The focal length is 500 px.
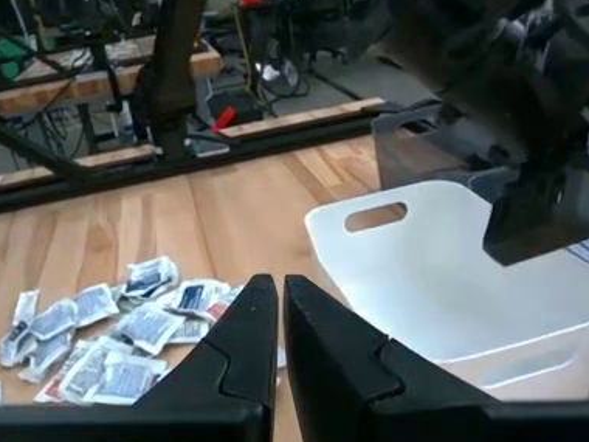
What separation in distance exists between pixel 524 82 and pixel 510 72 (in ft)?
0.033

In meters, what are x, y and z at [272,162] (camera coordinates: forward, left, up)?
(0.761, 0.036, 0.089)

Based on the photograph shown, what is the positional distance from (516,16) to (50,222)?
0.604 m

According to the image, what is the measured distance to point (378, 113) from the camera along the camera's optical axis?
853 millimetres

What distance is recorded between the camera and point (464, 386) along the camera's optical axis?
6.6 cm

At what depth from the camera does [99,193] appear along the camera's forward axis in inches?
28.83

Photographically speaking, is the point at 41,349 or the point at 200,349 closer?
the point at 200,349

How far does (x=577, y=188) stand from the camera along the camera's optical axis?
255mm

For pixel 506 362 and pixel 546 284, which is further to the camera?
pixel 546 284

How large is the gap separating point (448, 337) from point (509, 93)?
187 millimetres

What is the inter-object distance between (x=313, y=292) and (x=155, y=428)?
65 mm

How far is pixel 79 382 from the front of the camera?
37.0 cm

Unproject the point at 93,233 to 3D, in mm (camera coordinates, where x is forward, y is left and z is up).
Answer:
(610, 252, -15)

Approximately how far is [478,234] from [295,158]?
15.14 inches

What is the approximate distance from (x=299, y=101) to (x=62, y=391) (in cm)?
332.9

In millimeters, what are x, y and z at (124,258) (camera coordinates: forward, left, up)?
(546, 190, -41)

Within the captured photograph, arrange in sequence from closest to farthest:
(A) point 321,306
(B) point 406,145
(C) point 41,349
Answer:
(A) point 321,306, (C) point 41,349, (B) point 406,145

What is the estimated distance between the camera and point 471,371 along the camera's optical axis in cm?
26.7

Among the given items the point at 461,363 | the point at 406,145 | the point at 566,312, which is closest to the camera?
the point at 461,363

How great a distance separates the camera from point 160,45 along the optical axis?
60.4 cm

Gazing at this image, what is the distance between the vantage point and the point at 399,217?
45.7 cm

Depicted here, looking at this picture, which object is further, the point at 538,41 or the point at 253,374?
the point at 538,41

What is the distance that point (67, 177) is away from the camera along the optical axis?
74.0cm
